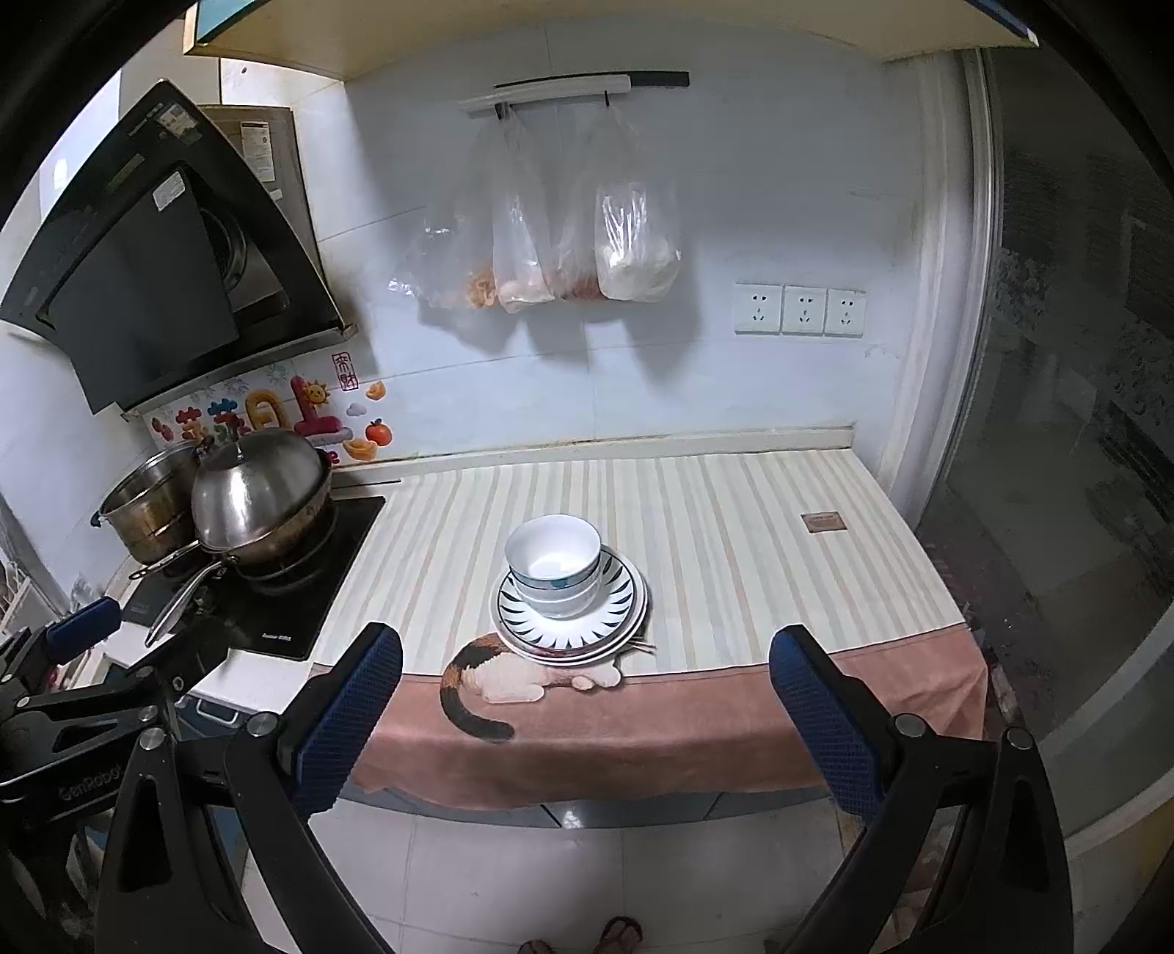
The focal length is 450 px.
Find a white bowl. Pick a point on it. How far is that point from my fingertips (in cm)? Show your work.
Where the fingertips would meet: pixel (592, 627), depth: about 12.9 cm
White bowl: pixel (552, 551), depth: about 61.8 cm
Ahead = object depth - fingertip depth = 61.8 - 12.9 = 48.9 cm
Right of the fingertips: about -5.1 cm
Down from the fingertips: about 3.0 cm
Straight-line distance = sqrt(ahead^2 + right^2 + down^2) = sqrt(48.9^2 + (-5.1)^2 + 3.0^2) = 49.3 cm
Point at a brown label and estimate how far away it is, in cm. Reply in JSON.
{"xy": [817, 521], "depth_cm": 74.6}
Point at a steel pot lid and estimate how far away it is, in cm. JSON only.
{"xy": [254, 481], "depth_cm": 61.8}
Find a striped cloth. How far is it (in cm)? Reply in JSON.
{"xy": [731, 564], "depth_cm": 68.9}
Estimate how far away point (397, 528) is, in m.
0.823
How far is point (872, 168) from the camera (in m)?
0.526
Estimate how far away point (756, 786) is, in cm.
53.7
